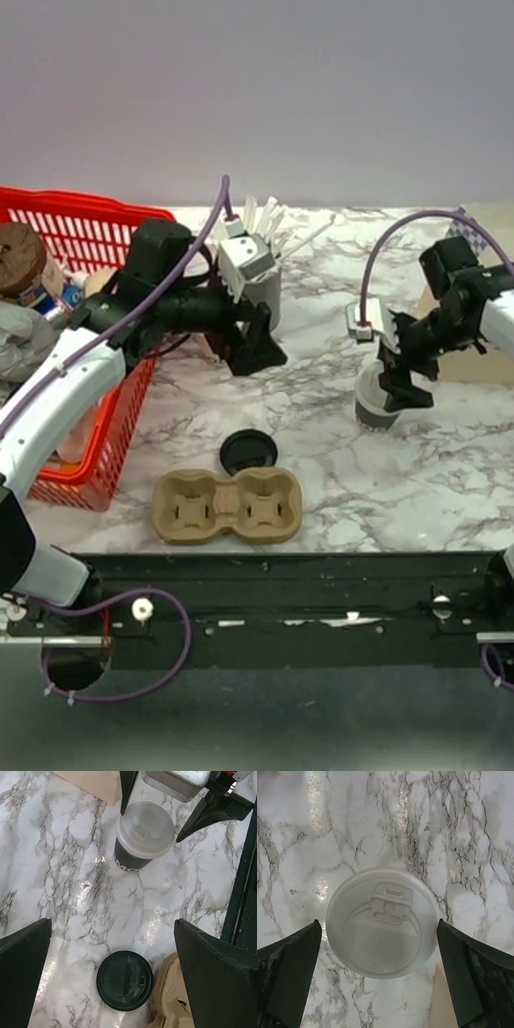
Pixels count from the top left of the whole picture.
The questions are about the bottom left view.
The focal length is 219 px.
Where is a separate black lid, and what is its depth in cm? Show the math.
Pixel: (125, 979)
Edge pixels: (125, 950), (125, 1011)
Size in the image = 1011 - 950 = 61 px
True size ≈ 9.3 cm
Distance = focal length · true size / size in the image = 219 · 9.3 / 61 = 33.4 cm
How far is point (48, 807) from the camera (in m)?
0.42
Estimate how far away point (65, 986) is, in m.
0.35
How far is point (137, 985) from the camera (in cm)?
36.3
